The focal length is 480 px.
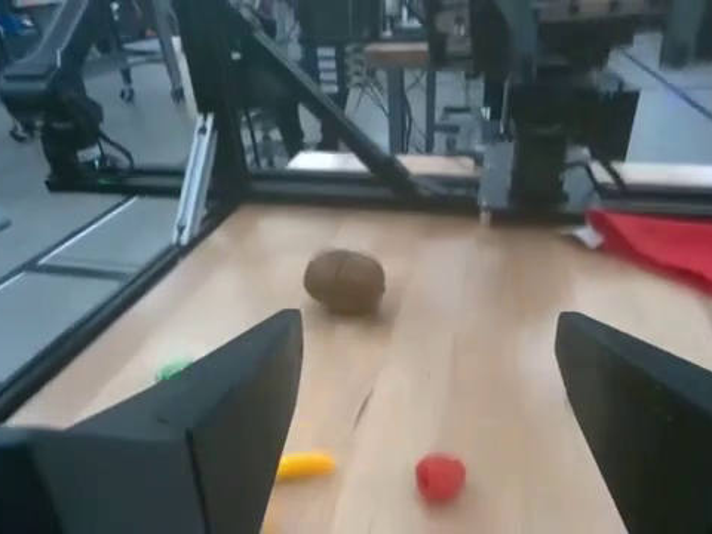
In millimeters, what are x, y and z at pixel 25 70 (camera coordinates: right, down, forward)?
(-402, -240, 604)

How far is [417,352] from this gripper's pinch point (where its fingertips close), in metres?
0.251

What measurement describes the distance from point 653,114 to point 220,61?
360.2cm

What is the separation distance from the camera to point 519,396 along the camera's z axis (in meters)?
0.309

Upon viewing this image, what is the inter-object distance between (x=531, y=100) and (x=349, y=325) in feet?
0.878

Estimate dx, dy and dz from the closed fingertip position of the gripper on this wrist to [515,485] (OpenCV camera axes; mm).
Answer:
(70, 101, 148)

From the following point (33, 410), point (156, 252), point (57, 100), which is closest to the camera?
point (33, 410)

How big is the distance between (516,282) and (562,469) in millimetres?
186

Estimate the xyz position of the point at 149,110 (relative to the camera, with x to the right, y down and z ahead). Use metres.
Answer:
(-1.581, -1.201, 3.759)

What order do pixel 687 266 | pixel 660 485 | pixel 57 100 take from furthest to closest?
pixel 57 100 → pixel 687 266 → pixel 660 485

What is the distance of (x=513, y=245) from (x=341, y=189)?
8.51 inches

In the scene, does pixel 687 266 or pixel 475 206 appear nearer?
pixel 687 266

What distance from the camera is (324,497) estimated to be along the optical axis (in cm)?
26.2

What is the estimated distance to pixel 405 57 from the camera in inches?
66.12

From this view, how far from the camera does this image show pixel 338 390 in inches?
12.89

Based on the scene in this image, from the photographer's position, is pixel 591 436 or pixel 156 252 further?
pixel 156 252

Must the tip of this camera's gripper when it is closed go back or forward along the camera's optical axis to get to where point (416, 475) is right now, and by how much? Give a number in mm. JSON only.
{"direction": "forward", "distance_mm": 159}

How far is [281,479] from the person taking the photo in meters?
0.273

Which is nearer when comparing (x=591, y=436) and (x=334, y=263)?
(x=591, y=436)

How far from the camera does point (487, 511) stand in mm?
247

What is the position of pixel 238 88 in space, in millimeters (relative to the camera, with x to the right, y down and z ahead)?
(-131, -200, 545)

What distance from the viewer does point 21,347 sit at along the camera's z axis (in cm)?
177.2

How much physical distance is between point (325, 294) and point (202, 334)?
0.104m

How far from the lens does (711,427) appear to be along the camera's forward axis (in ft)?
0.198

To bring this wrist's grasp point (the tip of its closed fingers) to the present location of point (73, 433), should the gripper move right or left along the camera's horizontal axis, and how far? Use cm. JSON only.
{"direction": "left", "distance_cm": 4.0}

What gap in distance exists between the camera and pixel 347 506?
0.841 ft

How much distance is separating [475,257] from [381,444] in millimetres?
229
